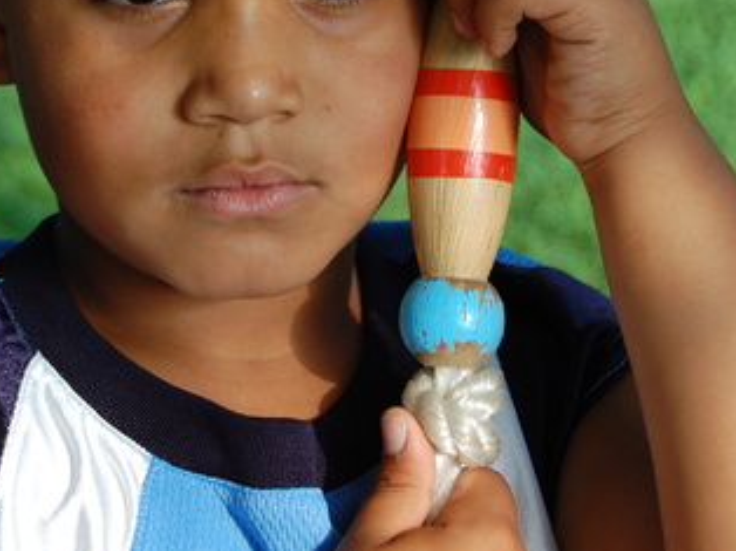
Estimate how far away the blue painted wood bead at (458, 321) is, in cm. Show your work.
Opposite edges: (398, 321), (505, 321)
True size ≈ 2.9 cm
Size in pixels = 505 - 398 = 107 px
Focal length ≈ 2750 px
Distance = focal length · true size / size in pixels = 2750 · 2.9 / 107 = 74.5 cm
